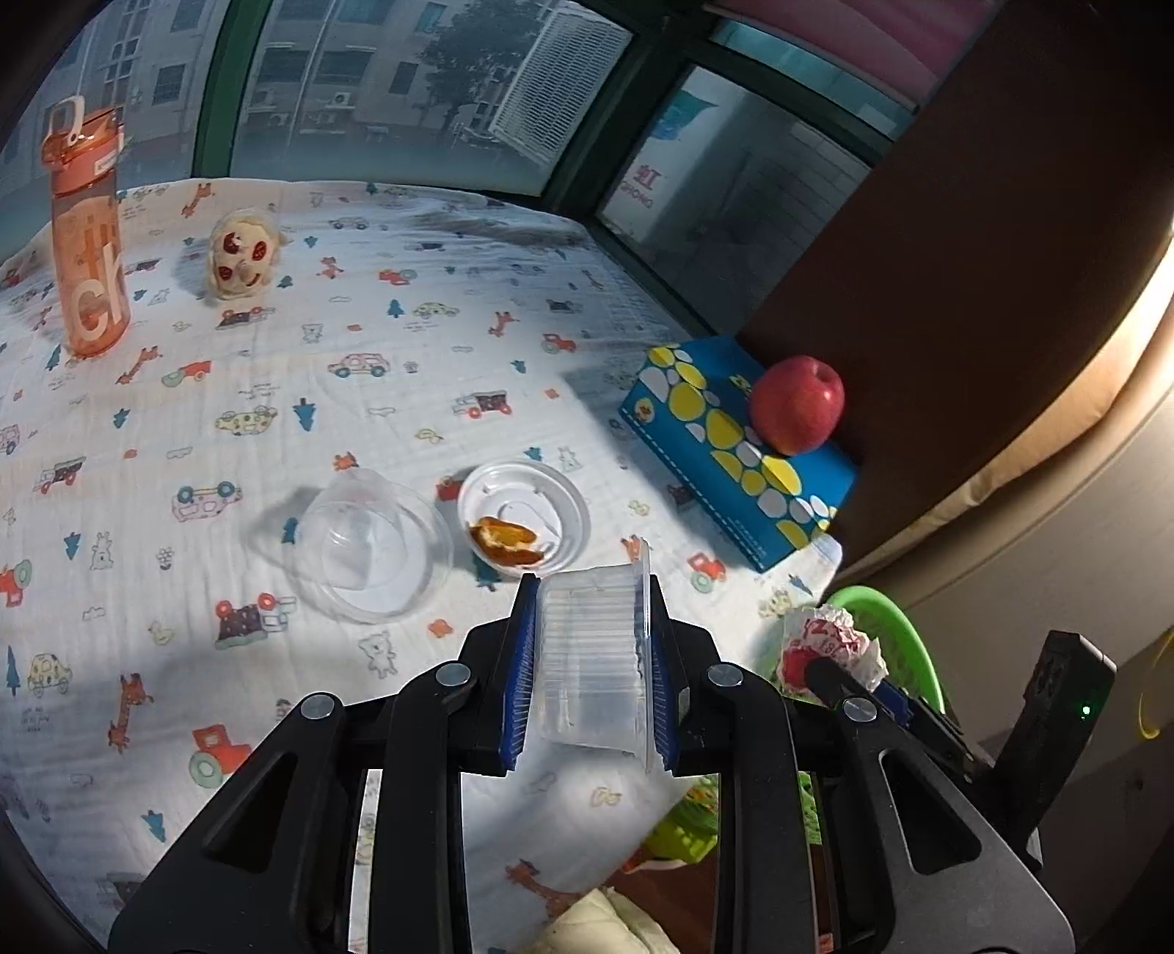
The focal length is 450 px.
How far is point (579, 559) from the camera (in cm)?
32.7
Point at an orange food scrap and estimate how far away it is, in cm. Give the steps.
Pixel: (507, 540)
Edges: (470, 535), (543, 554)
Span in pixels = √((543 − 470)² + (554 − 535)²) = 75 px
True span ≈ 4.8 cm
Distance = focal length × true span ÷ span in pixels = 450 × 4.8 ÷ 75 = 28.8 cm
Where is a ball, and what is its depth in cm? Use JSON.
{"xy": [830, 650], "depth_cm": 19.2}
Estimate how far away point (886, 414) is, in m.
0.406
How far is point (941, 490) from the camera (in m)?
0.381
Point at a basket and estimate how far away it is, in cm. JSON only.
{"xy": [892, 624], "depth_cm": 38.8}
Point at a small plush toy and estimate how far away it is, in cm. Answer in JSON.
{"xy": [243, 254], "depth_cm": 27.2}
